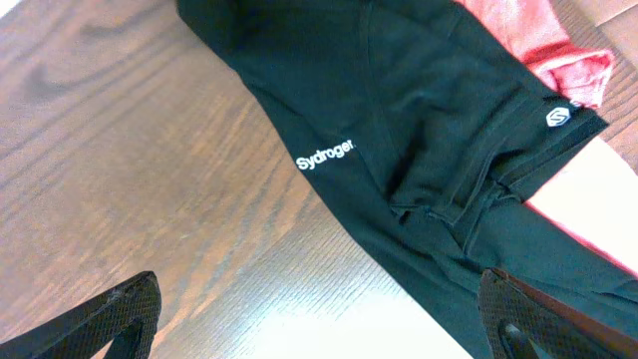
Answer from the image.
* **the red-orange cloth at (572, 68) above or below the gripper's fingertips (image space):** Above
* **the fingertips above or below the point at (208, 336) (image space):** Above
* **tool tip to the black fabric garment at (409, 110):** 249 mm
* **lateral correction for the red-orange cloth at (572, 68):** Right: 237 mm
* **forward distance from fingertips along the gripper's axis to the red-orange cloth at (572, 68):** 243 mm
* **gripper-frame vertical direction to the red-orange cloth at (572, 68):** Up
